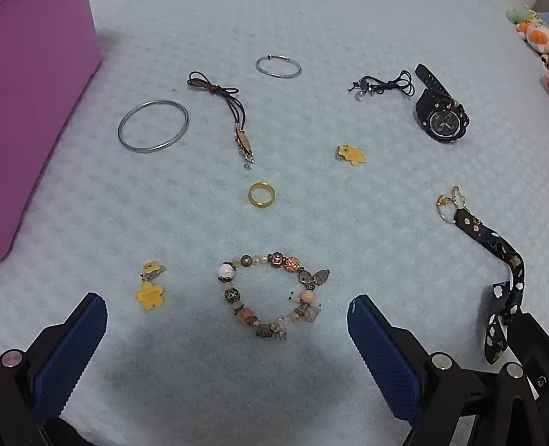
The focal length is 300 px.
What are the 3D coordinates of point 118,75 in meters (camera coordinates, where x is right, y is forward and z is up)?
(-0.184, 0.299, 0.181)

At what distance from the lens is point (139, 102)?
280 mm

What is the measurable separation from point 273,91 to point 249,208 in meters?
0.146

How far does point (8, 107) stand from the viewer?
6.03 inches

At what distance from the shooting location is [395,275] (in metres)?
0.231

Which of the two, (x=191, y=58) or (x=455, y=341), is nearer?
(x=455, y=341)

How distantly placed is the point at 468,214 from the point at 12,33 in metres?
0.438

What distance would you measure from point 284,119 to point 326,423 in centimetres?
26.9

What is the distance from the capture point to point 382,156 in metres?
0.282

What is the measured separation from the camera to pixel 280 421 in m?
0.176

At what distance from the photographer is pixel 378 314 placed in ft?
0.338

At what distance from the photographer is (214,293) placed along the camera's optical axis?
0.208 metres

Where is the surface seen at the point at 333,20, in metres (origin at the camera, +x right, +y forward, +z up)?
(0.108, 0.400, 0.321)

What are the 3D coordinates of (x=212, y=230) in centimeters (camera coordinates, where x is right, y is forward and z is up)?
(-4.7, 22.8, -0.6)

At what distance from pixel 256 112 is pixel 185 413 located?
27.2 cm

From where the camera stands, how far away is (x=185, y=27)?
0.354 m

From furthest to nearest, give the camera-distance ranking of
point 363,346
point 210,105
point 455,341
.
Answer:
point 210,105
point 455,341
point 363,346

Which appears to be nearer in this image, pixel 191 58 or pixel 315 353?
pixel 315 353

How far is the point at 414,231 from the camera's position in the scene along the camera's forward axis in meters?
0.251

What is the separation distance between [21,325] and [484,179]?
0.494 metres

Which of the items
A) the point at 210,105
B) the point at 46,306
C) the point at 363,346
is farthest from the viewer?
the point at 210,105

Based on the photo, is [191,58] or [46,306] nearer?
[46,306]

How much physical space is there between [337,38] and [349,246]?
0.317 metres
